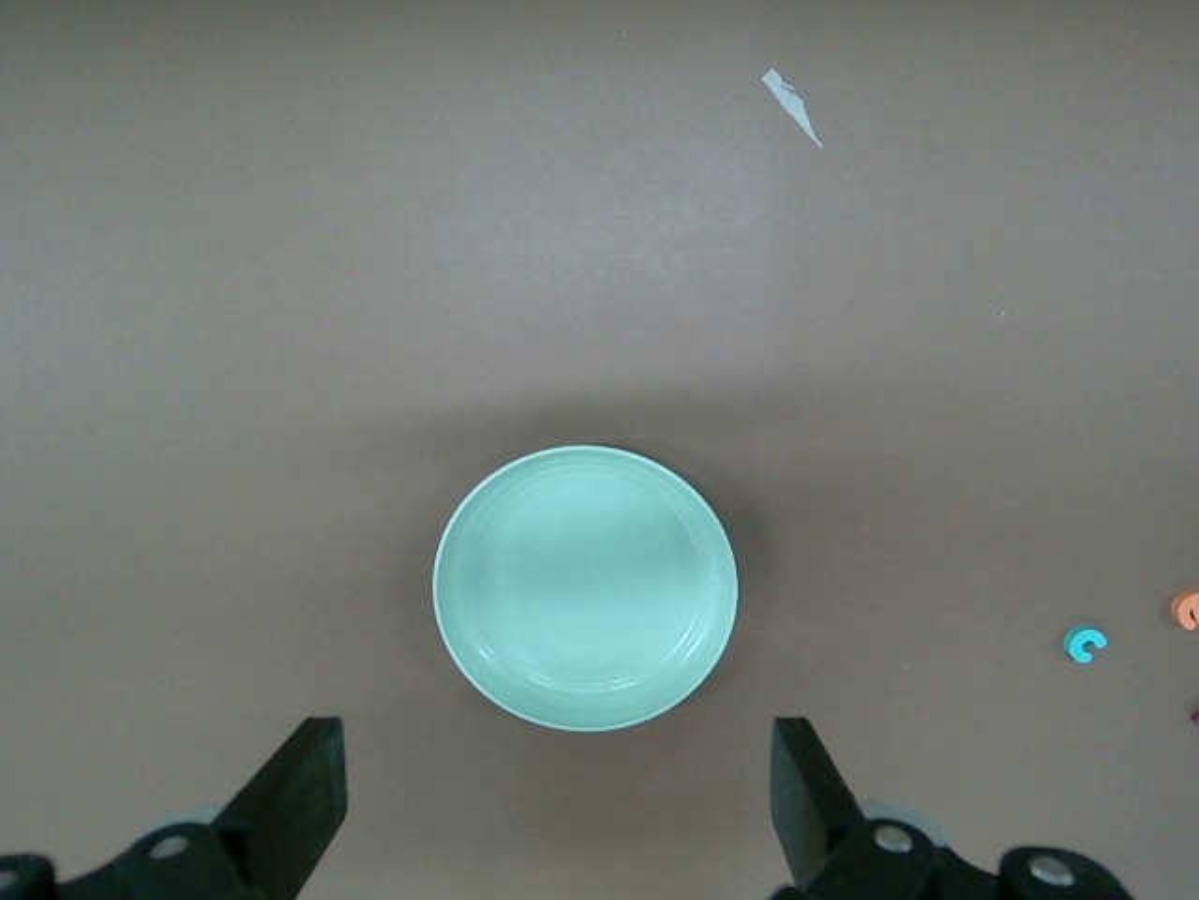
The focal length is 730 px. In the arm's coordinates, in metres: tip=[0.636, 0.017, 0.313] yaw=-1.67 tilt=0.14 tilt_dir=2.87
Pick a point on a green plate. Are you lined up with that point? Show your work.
Green plate: at (585, 572)
Spot straight below the gripper: (600, 449)
Offset right in the picture ≈ -0.012 m
Offset up in the picture ≈ -0.088 m
Picture right, in the arm's axes = (cos(yaw), sin(yaw)) = (cos(-1.67), sin(-1.67)) = (-0.099, -0.995)
Picture up, in the arm's axes = (-sin(yaw), cos(yaw)) = (0.995, -0.099)
Move = offset right · picture right + offset up · picture up = -0.012 · (-0.099, -0.995) + (-0.088) · (0.995, -0.099) = (-0.086, 0.021) m
Goal = tip + move = (0.636, 0.017) + (-0.086, 0.021) = (0.550, 0.038) m
Distance to move = √((-0.086)² + 0.021²) = 0.089 m
Lined up (within 0.02 m)? 0.089 ≥ 0.02, so no
